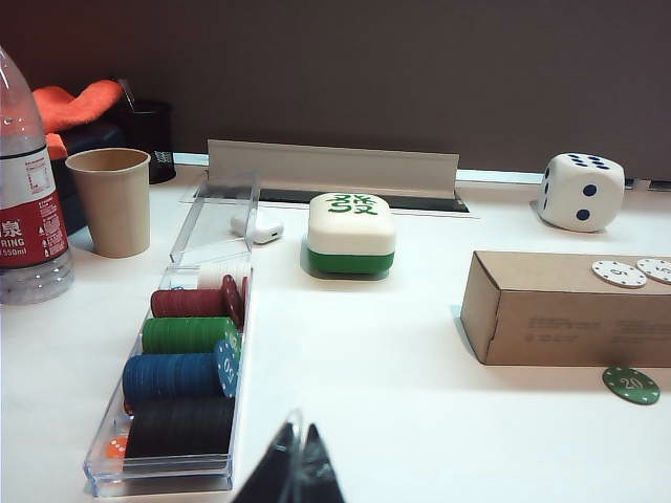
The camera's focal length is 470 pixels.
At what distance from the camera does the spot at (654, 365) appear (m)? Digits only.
0.375
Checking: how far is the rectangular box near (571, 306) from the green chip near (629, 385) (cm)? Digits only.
7.6
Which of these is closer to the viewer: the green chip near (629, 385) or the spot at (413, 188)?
green chip near (629, 385)
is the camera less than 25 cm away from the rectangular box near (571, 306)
Nope
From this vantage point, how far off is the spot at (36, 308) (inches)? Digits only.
15.5
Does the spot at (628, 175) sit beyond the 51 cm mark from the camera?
Yep
